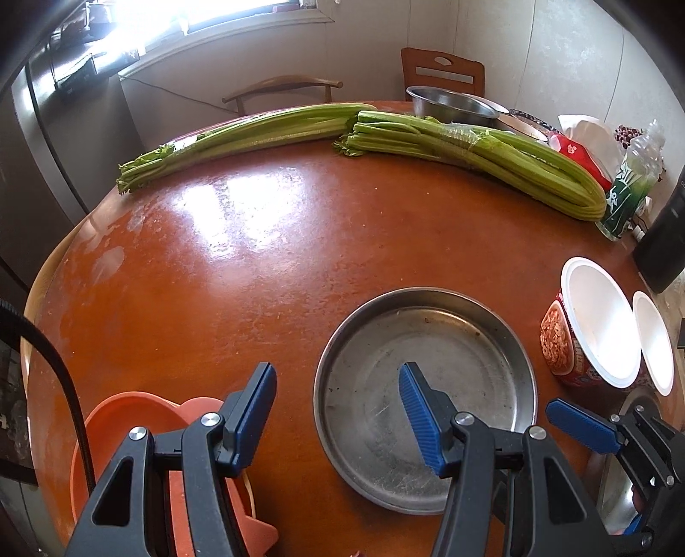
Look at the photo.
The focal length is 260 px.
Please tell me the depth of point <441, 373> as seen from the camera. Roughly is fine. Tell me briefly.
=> Approximately 0.16 meters.
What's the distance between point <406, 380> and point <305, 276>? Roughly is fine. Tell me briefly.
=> It comes to 0.12 meters.
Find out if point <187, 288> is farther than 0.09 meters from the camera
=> yes
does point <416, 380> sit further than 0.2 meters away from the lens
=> no
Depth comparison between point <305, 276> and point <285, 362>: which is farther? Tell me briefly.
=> Point <305, 276> is deeper.
